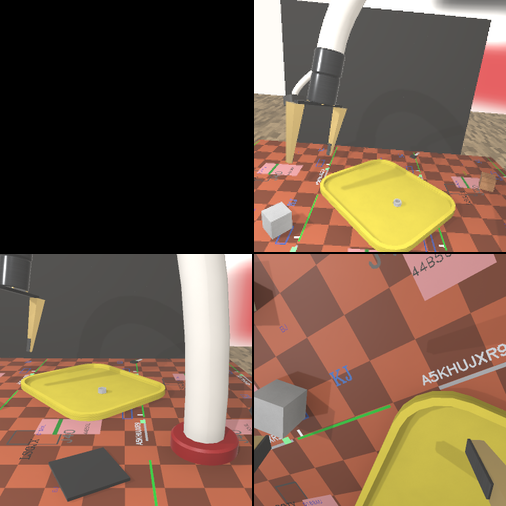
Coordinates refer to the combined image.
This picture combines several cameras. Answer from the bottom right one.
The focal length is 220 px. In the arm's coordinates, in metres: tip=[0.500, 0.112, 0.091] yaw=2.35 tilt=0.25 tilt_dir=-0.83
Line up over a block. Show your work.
Block: pixel (277, 407)
Where the gripper would land: (397, 383)
Gap right in the image ~ -0.098 m
Gap up in the image ~ -0.020 m
Image right, in the arm's axes = (cos(yaw), sin(yaw)) = (cos(2.35), sin(2.35)) = (-0.703, 0.711)
Image up, in the arm's axes = (-sin(yaw), cos(yaw)) = (-0.711, -0.703)
Move = gap right * image right + gap up * image up = -0.098 * (-0.703, 0.711) + (-0.020) * (-0.711, -0.703) = (0.083, -0.056) m
Target = tip + move = (0.500, 0.112) + (0.083, -0.056) = (0.583, 0.056) m
Distance to move = sqrt(0.083**2 + (-0.056)**2) = 0.100 m
Lined up already (within 0.02 m)? 0.100 >= 0.02, so no
